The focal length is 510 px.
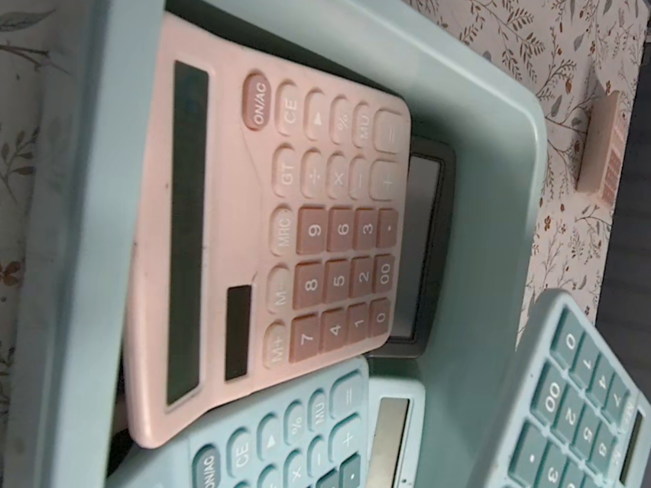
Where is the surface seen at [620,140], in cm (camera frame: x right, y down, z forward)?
(39.0, -13.1, 61.9)

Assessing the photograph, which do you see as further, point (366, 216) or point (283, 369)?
point (366, 216)

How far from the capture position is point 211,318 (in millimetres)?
187

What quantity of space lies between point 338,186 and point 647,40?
78.5 centimetres

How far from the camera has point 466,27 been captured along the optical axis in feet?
1.385

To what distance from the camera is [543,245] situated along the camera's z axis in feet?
1.832

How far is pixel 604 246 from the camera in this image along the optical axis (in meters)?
0.676

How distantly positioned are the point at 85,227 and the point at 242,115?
0.071m

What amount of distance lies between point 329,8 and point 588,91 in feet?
1.733

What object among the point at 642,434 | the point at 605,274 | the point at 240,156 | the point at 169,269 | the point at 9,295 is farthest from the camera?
the point at 605,274

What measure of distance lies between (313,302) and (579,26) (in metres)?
0.506

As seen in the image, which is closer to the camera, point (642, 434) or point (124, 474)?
point (124, 474)

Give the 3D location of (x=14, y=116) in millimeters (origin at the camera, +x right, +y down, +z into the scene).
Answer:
(-123, -49, 250)

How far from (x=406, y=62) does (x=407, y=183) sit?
7.7cm

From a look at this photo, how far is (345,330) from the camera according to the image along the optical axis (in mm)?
236

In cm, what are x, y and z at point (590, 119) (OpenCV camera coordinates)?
(32.8, -14.6, 58.8)

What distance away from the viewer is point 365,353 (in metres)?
0.276

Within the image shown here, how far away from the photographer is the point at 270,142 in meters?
0.196

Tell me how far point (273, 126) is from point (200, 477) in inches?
4.70

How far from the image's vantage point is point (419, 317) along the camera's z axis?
0.941ft

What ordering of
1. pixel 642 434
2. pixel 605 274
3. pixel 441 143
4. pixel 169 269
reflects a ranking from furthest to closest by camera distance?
pixel 605 274 → pixel 441 143 → pixel 642 434 → pixel 169 269

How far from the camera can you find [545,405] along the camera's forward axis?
6.36 inches

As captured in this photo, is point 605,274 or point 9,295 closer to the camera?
point 9,295
